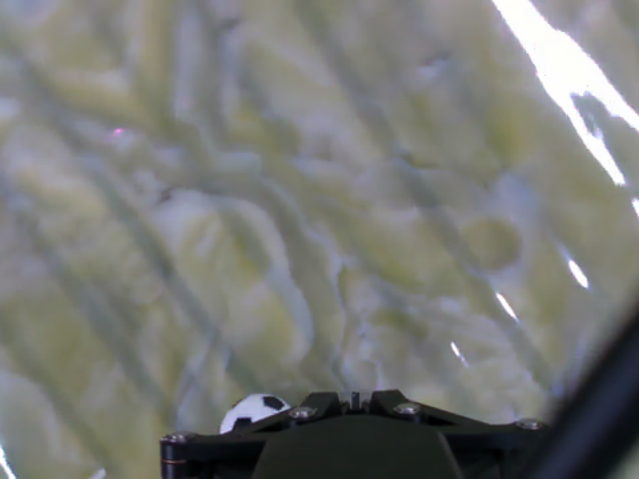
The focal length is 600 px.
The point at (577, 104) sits 9.6in from the camera.
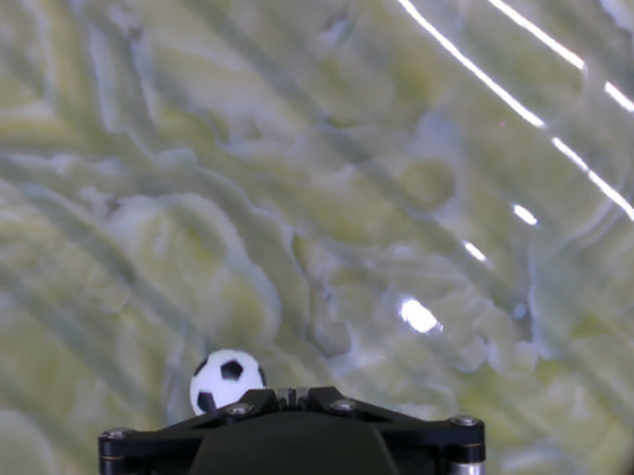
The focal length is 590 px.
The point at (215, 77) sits 11.3in from the camera.
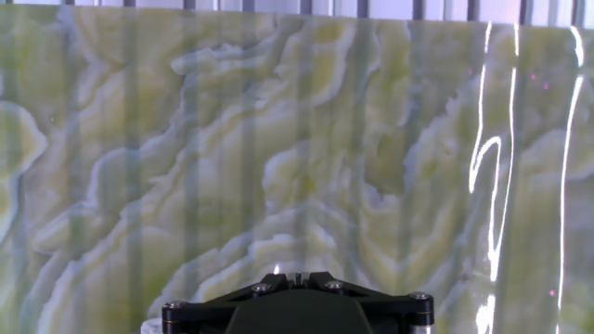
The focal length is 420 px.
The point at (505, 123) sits 13.2in from the camera.
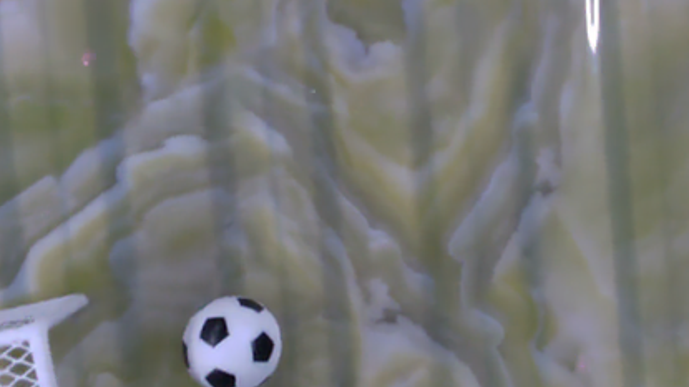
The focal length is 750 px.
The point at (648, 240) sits 12.0in from the camera.
